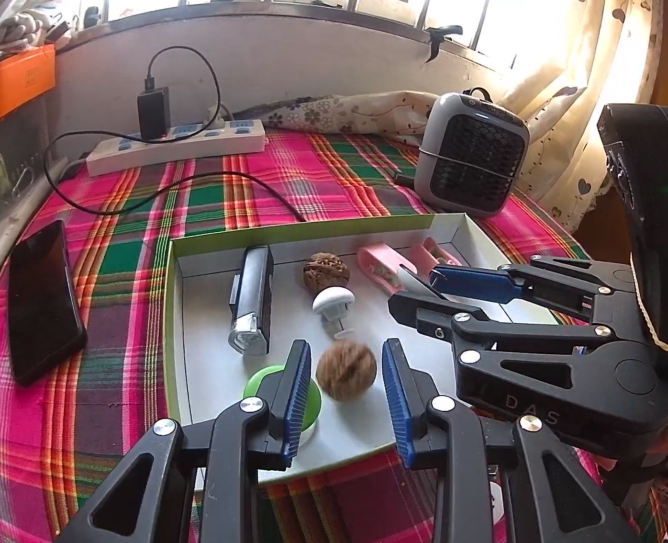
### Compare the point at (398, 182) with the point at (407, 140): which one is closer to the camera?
point at (398, 182)

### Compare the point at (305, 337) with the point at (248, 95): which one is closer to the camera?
point at (305, 337)

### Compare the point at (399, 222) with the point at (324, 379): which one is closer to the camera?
point at (324, 379)

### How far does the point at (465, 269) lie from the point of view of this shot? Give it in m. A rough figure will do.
0.16

